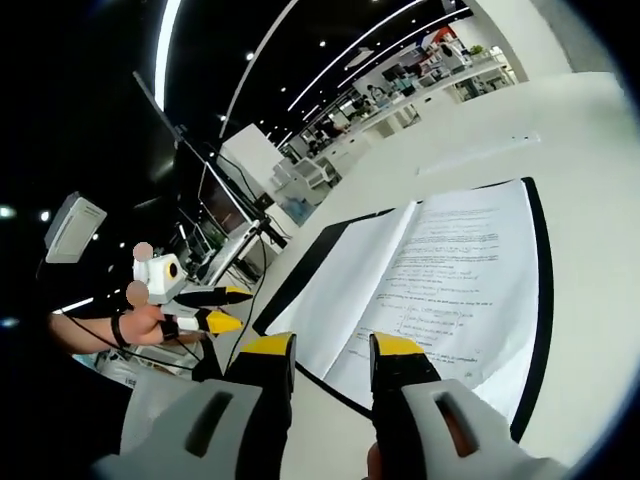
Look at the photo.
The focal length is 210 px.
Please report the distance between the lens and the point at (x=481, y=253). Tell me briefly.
Maybe 17.6 centimeters.
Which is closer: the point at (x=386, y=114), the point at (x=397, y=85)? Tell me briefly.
It looks like the point at (x=386, y=114) is nearer.
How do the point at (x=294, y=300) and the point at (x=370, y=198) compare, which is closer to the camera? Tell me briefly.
It looks like the point at (x=294, y=300) is nearer.
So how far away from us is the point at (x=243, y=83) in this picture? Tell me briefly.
The point at (x=243, y=83) sits about 256.7 centimeters away.
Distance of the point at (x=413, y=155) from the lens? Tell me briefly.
53.9 centimeters or so.
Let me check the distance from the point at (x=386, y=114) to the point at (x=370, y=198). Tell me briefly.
Approximately 231.9 centimeters.
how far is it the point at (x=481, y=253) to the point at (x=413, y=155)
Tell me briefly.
Roughly 46.0 centimeters in a straight line.
